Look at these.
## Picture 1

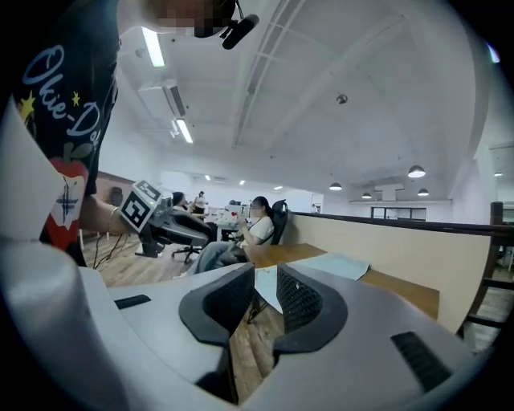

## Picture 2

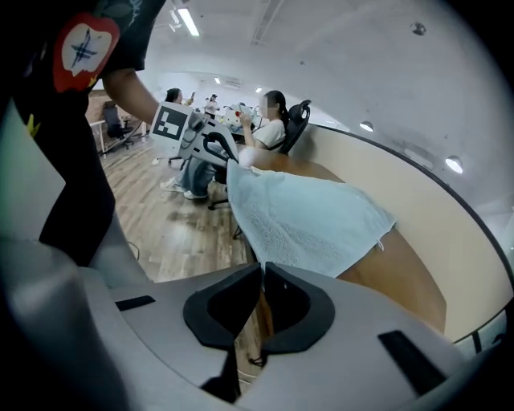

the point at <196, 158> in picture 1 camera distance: 4.04 m.
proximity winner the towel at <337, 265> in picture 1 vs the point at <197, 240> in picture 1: The point at <197, 240> in picture 1.
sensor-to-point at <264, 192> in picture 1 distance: 4.99 m.
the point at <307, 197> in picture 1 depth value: 5.42 m.
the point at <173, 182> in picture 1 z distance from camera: 4.22 m.
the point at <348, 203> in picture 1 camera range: 5.23 m.
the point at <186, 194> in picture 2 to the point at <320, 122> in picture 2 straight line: 4.88 m.
